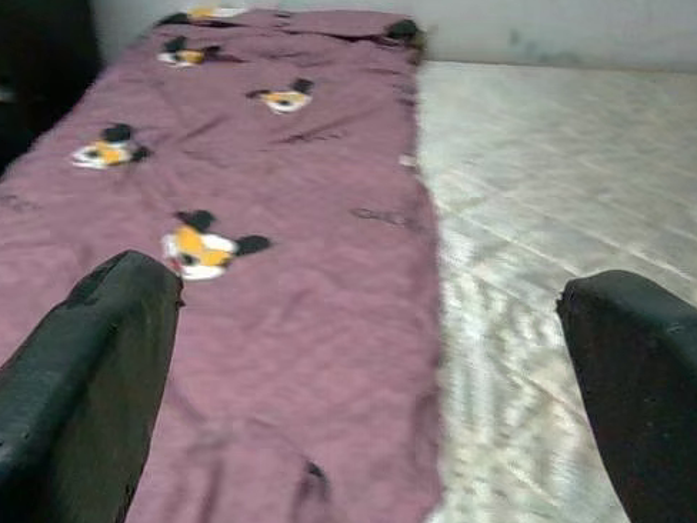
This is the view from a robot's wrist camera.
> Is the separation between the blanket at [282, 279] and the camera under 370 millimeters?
No.
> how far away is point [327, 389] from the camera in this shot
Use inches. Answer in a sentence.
From the lens, point [327, 389] is about 21.0 inches away.
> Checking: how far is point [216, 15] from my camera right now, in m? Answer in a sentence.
The depth of point [216, 15] is 1.284 meters.
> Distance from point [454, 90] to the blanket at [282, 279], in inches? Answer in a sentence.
Taking depth into account, the blanket at [282, 279] and point [454, 90] are 28.3 inches apart.
